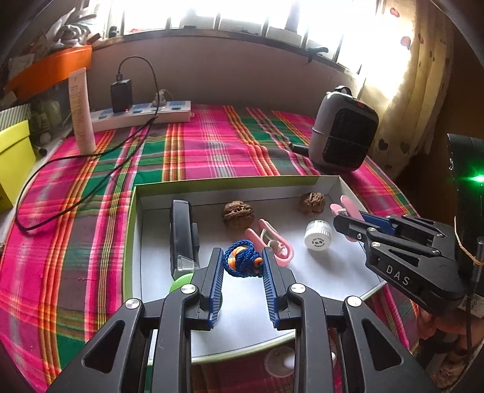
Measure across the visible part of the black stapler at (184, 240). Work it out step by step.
Physical size ≈ 2.3 cm
Opposite edges: (169, 240), (199, 240)
Size in the image = 199 − 169 = 30 px
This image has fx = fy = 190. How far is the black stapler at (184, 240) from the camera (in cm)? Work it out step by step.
Distance from the camera = focal length × physical size ÷ size in the image = 190 × 2.3 ÷ 30 = 14.6 cm
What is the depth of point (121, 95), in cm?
27.0
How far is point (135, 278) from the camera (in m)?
0.115
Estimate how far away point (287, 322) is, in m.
0.063
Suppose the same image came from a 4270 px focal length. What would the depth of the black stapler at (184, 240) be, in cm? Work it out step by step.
Distance from the camera = focal length × physical size ÷ size in the image = 4270 × 2.3 ÷ 30 = 327.4 cm
